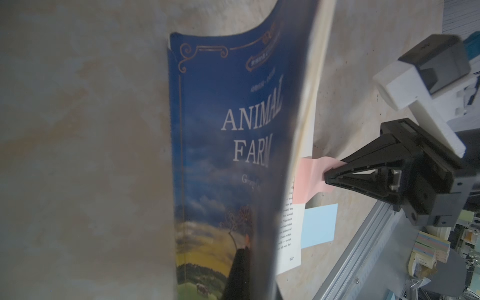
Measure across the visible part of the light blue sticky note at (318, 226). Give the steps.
Actual size ≈ 5.4 cm
Opposite edges: (316, 244), (321, 206)
Apparent size = √((321 - 316)² + (244 - 206)²) = 38 px
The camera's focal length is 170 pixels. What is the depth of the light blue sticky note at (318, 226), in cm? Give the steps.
Distance from the camera = focal length × actual size / apparent size = 170 × 5.4 / 38 = 24.2 cm
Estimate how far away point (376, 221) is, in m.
0.351
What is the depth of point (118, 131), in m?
0.102
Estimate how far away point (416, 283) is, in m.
0.581
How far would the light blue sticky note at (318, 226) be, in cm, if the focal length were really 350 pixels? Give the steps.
Distance from the camera = focal length × actual size / apparent size = 350 × 5.4 / 38 = 49.7 cm
